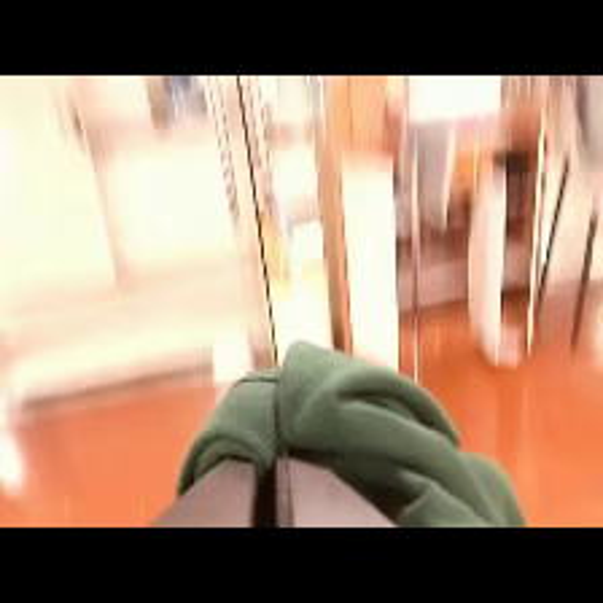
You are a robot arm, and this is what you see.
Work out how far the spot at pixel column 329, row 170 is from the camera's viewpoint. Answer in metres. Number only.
2.27

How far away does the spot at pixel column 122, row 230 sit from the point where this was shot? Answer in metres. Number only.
2.62

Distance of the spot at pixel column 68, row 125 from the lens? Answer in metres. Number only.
2.46

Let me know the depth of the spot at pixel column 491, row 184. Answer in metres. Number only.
2.37

